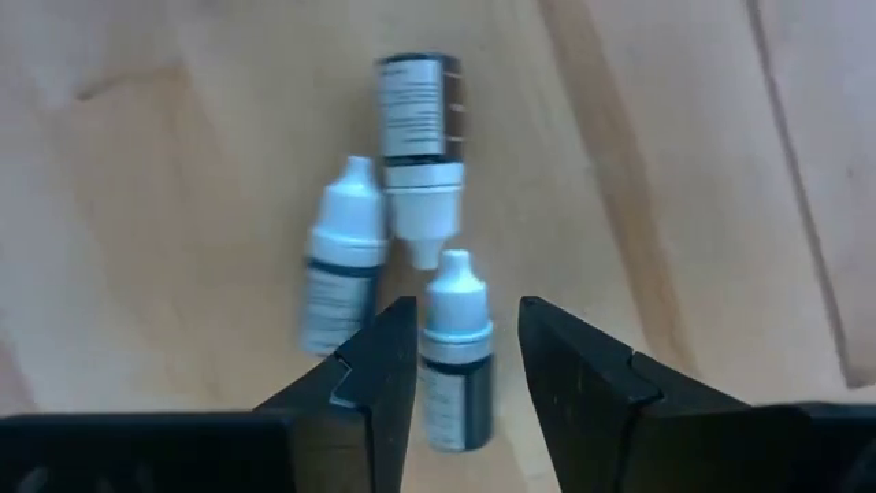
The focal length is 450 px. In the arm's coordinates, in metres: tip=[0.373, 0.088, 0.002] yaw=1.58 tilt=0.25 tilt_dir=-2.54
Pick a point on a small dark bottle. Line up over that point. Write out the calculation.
Small dark bottle: pixel (457, 334)
Going straight down, the gripper lands at: (478, 320)
Error right in the picture ≈ -0.004 m
Error up in the picture ≈ -0.002 m
Picture right, in the arm's axes = (cos(yaw), sin(yaw)) = (cos(1.58), sin(1.58)) = (-0.009, 1.000)
Picture up, in the arm's axes = (-sin(yaw), cos(yaw)) = (-1.000, -0.009)
Move = error right × picture right + error up × picture up = -0.004 × (-0.009, 1.000) + (-0.002) × (-1.000, -0.009) = (0.002, -0.004) m
Goal = tip + move = (0.373, 0.088) + (0.002, -0.004) = (0.375, 0.084) m
Length of the move = √(0.002² + (-0.004)²) = 0.004 m
Lined up before moving (within 0.02 m)? 0.004 < 0.02, so yes
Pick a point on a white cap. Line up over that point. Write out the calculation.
White cap: pixel (348, 234)
Going straight down, the gripper lands at: (478, 320)
Error right in the picture ≈ -0.030 m
Error up in the picture ≈ 0.021 m
Picture right, in the arm's axes = (cos(yaw), sin(yaw)) = (cos(1.58), sin(1.58)) = (-0.009, 1.000)
Picture up, in the arm's axes = (-sin(yaw), cos(yaw)) = (-1.000, -0.009)
Move = error right × picture right + error up × picture up = -0.030 × (-0.009, 1.000) + 0.021 × (-1.000, -0.009) = (-0.021, -0.030) m
Goal = tip + move = (0.373, 0.088) + (-0.021, -0.030) = (0.352, 0.058) m
Length of the move = √((-0.021)² + (-0.030)²) = 0.037 m
Lined up before moving (within 0.02 m)? 0.037 ≥ 0.02, so no
